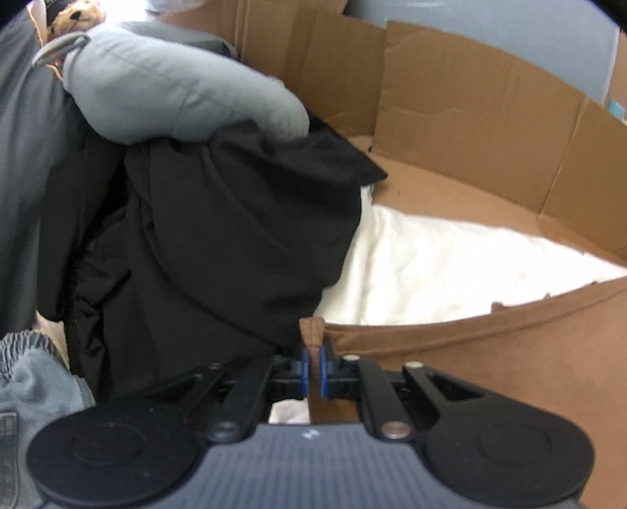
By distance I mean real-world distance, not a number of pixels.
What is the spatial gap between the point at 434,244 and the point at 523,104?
0.246 m

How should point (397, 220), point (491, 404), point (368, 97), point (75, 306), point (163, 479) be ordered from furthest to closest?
point (368, 97), point (397, 220), point (75, 306), point (491, 404), point (163, 479)

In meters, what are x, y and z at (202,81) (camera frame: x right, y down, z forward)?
(-0.076, -0.132, 0.159)

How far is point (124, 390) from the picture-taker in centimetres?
15.3

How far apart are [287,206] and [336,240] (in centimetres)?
4.0

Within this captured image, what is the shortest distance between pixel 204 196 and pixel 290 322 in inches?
3.70

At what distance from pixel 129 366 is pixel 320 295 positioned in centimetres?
13.6

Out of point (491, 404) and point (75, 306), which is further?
point (75, 306)

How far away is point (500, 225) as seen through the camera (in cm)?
32.0

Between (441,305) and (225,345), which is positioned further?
(441,305)

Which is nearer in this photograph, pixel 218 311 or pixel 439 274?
pixel 218 311

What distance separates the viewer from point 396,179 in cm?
36.9

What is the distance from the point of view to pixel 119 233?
0.175 meters

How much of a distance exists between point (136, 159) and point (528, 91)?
43.3 centimetres

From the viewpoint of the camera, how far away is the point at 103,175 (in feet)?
0.579

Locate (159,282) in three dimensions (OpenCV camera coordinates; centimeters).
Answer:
(-9.2, 0.6, 16.0)

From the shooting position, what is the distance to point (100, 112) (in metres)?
0.150

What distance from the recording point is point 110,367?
0.509 ft

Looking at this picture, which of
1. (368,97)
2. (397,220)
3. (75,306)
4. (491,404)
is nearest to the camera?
(491,404)

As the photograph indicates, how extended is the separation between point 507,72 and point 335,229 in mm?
317

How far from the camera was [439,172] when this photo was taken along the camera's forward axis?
386 millimetres

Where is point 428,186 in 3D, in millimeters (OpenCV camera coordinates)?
(158, -119, 365)

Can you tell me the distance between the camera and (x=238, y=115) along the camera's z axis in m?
0.184
